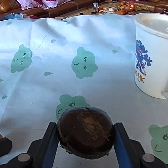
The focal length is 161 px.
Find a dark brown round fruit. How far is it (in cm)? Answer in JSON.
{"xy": [85, 138], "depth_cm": 10.1}
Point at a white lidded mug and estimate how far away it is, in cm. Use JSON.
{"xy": [164, 59], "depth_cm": 16.4}
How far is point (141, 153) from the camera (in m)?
0.079
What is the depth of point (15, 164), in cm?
6.9
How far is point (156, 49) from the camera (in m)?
0.163
